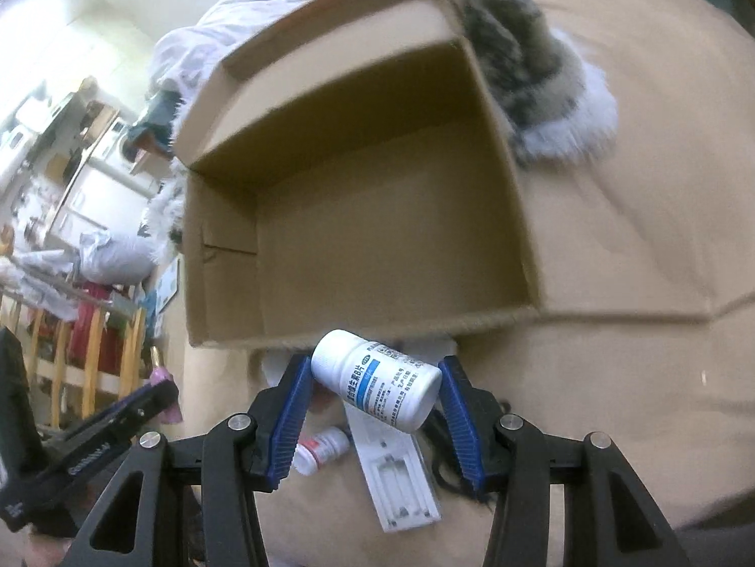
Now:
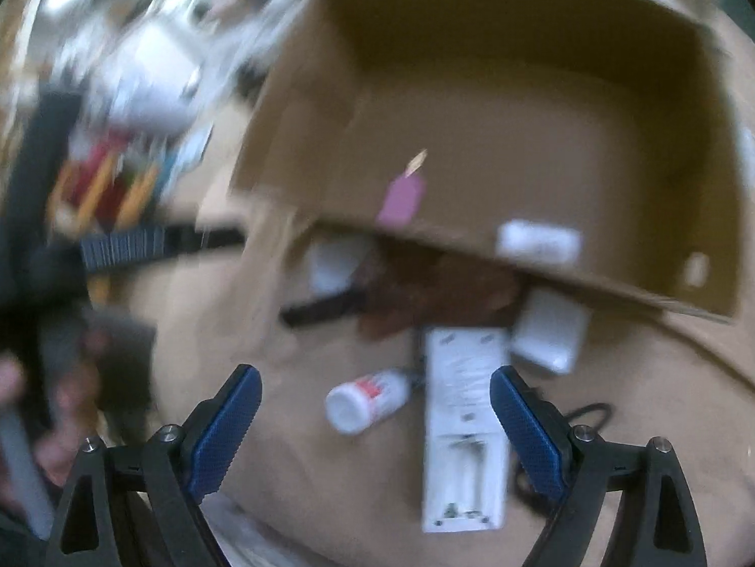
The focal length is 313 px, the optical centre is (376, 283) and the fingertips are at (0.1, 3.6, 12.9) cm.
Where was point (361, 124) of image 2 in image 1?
[269, 250]
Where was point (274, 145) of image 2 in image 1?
[206, 300]
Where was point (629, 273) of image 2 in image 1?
[482, 299]
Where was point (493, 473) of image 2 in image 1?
[418, 480]
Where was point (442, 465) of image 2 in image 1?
[379, 482]
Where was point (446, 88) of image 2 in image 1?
[316, 196]
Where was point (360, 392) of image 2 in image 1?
[302, 448]
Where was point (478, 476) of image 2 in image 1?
[410, 484]
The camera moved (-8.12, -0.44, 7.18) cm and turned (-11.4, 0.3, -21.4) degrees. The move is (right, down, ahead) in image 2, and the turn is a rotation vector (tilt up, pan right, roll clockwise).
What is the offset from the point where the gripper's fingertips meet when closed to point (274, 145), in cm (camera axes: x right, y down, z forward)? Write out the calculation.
In image 1: (206, 300)
Lens distortion: too large to triangulate
Estimated depth ≈ 19.2 cm
Right of the camera ≈ -7.1 cm
Down from the camera ≈ -9.5 cm
Offset = (right, down, depth) - fingertips = (-7.1, -9.5, 19.2) - (0.1, 3.6, 12.9) = (-7.2, -13.1, 6.3) cm
Between the fingers? no
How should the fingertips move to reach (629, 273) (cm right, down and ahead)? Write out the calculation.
In image 1: (482, 299)
Lens distortion: too large to triangulate
Estimated depth ≈ 16.1 cm
Right of the camera ≈ 17.3 cm
Down from the camera ≈ -0.7 cm
Offset = (right, down, depth) - fingertips = (17.3, -0.7, 16.1) - (0.1, 3.6, 12.9) = (17.2, -4.3, 3.2) cm
Between the fingers? no
